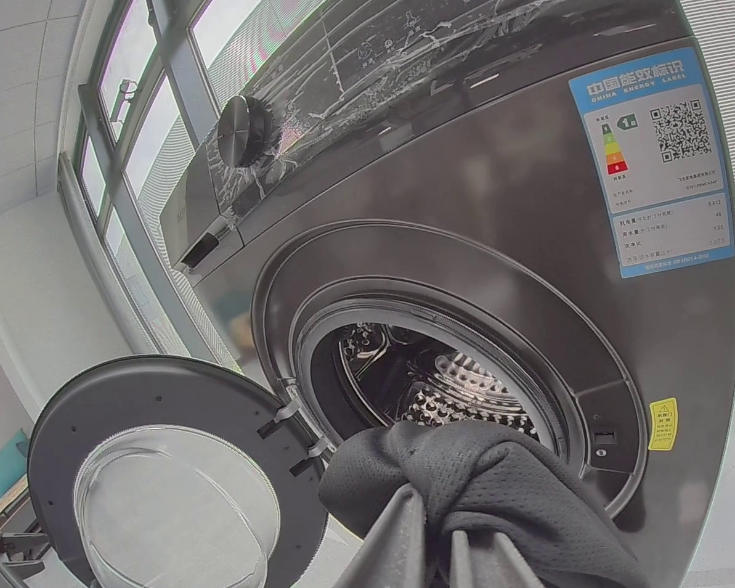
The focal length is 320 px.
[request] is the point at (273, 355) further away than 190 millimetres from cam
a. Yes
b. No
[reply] a
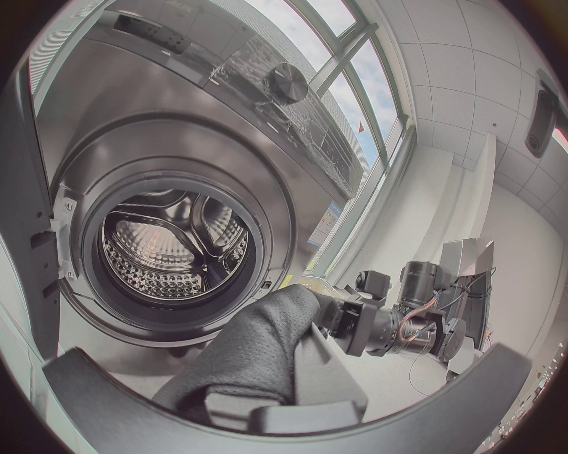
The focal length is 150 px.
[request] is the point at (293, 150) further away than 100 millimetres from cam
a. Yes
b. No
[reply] a
